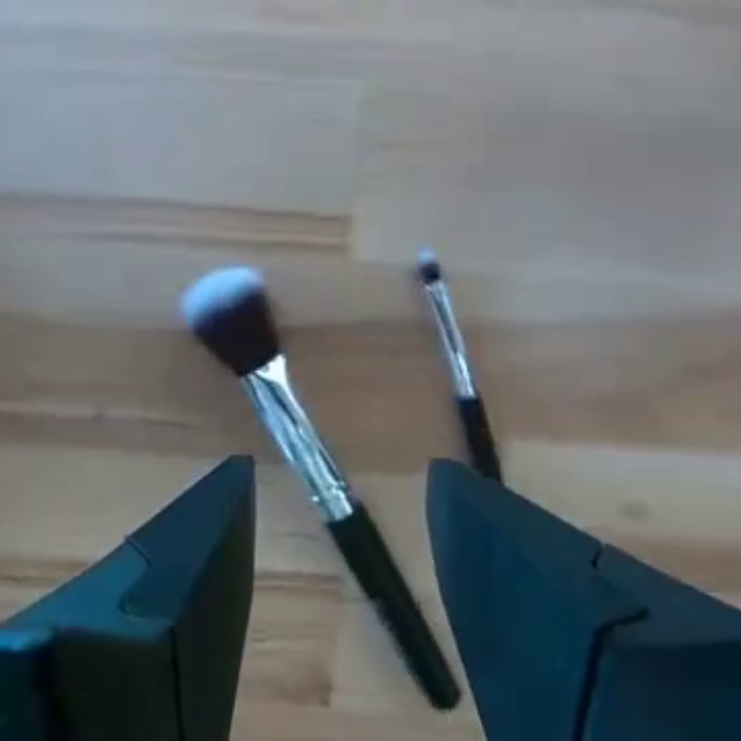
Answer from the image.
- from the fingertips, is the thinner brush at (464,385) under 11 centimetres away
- yes
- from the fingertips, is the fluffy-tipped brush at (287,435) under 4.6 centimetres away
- no
